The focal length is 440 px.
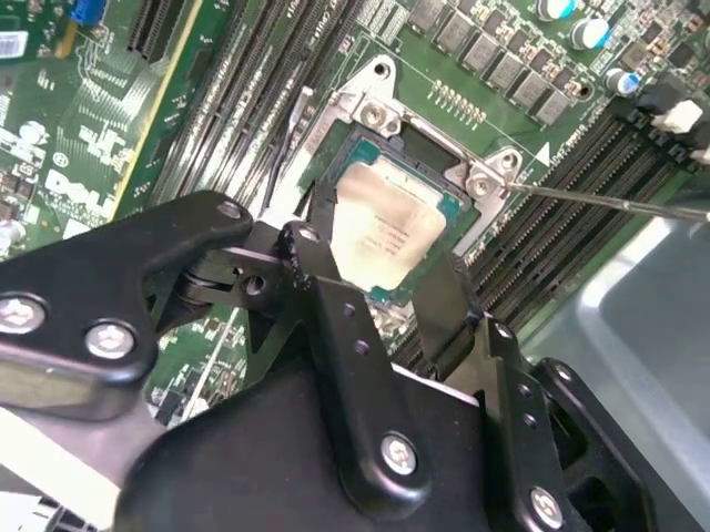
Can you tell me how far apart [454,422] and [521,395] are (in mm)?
19

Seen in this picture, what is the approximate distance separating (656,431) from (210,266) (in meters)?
0.142

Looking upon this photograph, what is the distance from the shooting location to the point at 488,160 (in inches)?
6.31

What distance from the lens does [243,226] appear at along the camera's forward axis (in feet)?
0.348

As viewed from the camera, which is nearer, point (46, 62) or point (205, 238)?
point (205, 238)

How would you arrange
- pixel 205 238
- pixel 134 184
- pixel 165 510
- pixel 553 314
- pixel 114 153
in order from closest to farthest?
1. pixel 165 510
2. pixel 205 238
3. pixel 134 184
4. pixel 114 153
5. pixel 553 314

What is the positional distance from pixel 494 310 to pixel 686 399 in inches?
2.92

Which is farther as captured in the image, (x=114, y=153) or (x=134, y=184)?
(x=114, y=153)

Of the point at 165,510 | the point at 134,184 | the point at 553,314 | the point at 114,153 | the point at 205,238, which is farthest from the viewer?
the point at 553,314

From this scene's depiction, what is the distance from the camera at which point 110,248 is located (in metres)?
0.077

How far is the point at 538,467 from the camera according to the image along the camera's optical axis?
0.075 meters

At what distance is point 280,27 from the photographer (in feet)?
0.458

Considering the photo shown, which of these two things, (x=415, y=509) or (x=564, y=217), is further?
(x=564, y=217)

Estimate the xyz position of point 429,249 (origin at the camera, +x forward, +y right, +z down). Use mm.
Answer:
(177, 31, -5)

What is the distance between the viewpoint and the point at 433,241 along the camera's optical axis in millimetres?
169

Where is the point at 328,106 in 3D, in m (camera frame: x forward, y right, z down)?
(0.152, -0.008, -0.054)

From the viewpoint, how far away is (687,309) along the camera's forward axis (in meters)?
0.149

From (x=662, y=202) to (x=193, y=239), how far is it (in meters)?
0.174

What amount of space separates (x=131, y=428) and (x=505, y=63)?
14.1 cm

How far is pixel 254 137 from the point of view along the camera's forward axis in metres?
0.156

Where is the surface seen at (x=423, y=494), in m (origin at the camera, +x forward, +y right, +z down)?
(0.060, 0.010, 0.032)

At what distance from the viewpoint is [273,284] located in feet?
0.348
